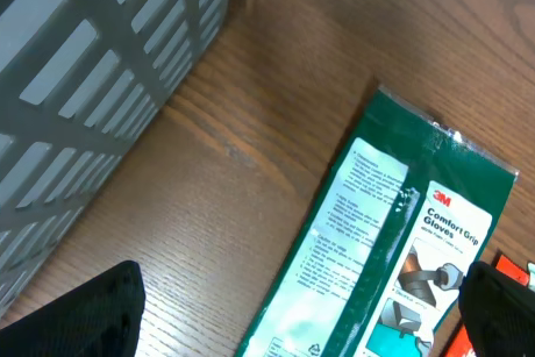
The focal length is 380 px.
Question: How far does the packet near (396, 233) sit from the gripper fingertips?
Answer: 8.0 inches

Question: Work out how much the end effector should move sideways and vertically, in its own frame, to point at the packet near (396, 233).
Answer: right: 2.8 inches / down: 4.3 inches

